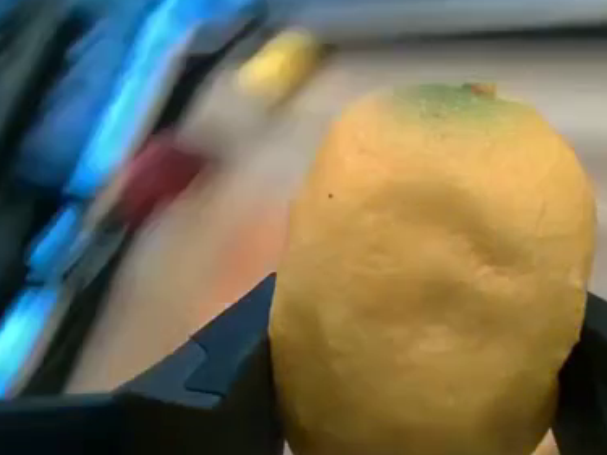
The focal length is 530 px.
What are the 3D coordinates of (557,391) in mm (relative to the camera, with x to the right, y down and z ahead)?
(41, 27, 81)

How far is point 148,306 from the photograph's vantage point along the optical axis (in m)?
0.654

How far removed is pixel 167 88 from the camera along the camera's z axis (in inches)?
31.19

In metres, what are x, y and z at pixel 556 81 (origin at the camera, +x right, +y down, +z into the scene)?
(0.176, -0.102, 0.343)

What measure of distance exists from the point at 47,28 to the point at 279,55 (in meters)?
0.556

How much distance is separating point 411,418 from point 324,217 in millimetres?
30

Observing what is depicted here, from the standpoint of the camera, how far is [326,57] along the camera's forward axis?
554 mm

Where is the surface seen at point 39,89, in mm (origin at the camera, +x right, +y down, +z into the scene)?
(-444, -236, 954)

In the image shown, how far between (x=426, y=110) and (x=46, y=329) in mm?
884

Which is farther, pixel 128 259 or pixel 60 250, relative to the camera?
pixel 60 250

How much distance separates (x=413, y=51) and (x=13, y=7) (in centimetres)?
94.8

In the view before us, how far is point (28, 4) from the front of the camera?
1.036m

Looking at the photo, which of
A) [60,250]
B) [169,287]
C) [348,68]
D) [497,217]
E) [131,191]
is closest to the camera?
[497,217]

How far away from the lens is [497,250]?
6.9 cm

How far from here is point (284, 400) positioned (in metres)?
0.081

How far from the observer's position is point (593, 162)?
1.009 feet

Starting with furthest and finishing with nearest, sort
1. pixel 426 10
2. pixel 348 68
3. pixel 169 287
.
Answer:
pixel 169 287 > pixel 348 68 > pixel 426 10

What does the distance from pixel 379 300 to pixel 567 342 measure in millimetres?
29

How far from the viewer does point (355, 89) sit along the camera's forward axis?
1.642ft

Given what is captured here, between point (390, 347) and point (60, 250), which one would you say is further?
point (60, 250)

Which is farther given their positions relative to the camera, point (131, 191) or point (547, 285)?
point (131, 191)

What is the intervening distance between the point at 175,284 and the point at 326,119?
247 mm

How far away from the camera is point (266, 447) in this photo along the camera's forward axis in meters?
0.076
